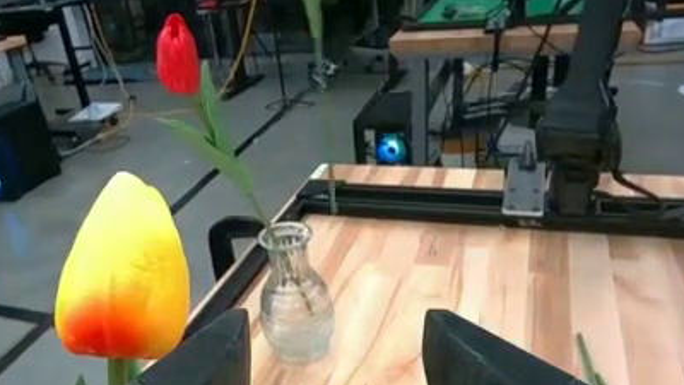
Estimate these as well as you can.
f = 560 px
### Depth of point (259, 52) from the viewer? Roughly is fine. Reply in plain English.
About 5.0 m from the camera.

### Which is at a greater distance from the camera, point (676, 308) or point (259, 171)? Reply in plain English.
point (259, 171)

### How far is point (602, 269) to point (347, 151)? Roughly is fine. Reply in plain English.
Approximately 2.8 m.

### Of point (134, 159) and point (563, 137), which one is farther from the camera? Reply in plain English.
Point (134, 159) sits farther back.

